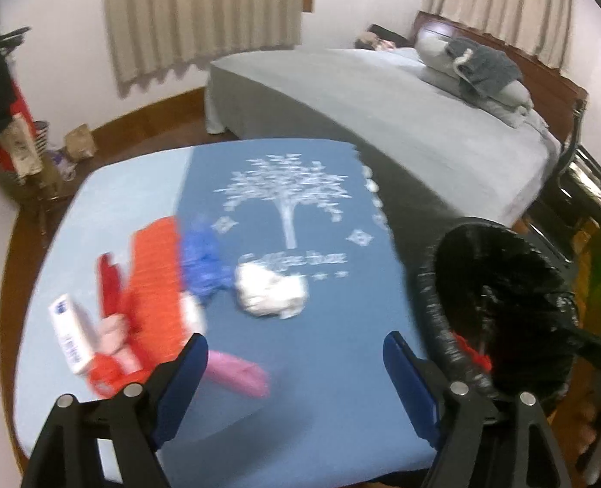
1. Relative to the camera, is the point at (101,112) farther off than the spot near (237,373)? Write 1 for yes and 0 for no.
1
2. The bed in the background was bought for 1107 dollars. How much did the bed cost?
1107 dollars
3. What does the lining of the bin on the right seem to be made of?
It seems to be made of thin black plastic.
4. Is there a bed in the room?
Yes, there is a bed in the background.
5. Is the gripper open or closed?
It is open.
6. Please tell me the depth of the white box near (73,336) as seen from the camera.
0.187 m.
